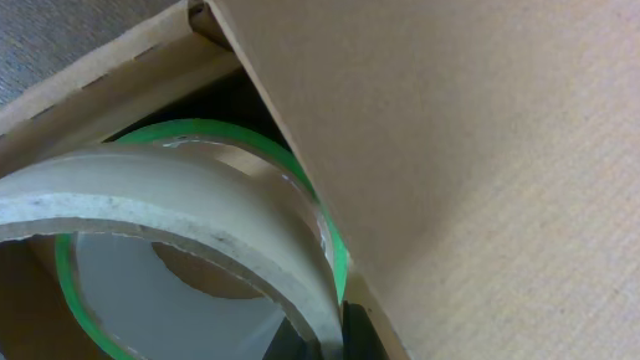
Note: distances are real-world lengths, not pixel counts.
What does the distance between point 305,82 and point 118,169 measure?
0.037 m

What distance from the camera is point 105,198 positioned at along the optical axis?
0.213 feet

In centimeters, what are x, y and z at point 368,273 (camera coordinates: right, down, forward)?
(0.9, 1.7, 7.5)

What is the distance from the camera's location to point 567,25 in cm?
9.4

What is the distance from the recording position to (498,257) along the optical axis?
86mm

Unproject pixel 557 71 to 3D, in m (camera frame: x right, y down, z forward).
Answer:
(0.056, -0.025, 0.092)

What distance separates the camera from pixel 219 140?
0.392 feet

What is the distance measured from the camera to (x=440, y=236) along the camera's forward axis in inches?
3.18

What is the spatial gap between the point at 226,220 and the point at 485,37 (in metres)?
0.065

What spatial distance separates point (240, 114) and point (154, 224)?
0.340ft

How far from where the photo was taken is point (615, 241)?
0.324 feet

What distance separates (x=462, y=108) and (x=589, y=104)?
38 millimetres

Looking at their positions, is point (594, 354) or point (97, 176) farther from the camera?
point (594, 354)

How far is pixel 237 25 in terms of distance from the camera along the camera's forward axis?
0.067 meters

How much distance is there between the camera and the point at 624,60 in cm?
10.0

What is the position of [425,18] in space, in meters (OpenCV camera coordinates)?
(0.021, -0.033, 0.080)

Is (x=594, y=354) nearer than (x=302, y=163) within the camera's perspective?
No

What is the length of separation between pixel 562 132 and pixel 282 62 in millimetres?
68

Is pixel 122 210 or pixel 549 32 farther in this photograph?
pixel 549 32

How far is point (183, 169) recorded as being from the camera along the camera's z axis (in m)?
0.080
